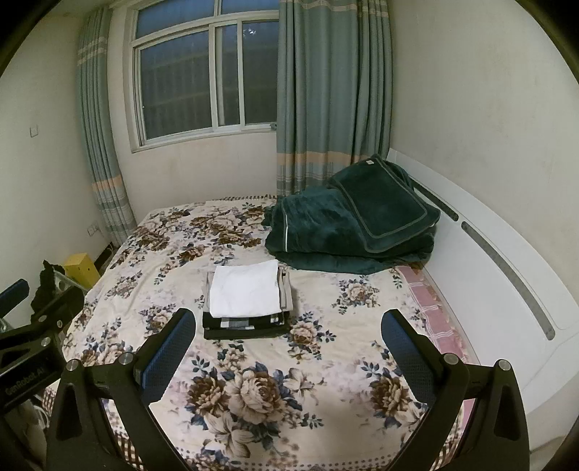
How far from the camera would you say the cream floral-print bedspread located at x=326, y=289 is? Round it. If it isn't there, say 'unknown'.
107 cm
Quick sanity check: the spot at x=270, y=272 more than 51 cm out from the camera? Reply YES or NO.
YES
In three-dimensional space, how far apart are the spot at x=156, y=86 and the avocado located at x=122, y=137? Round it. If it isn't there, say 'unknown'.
unknown
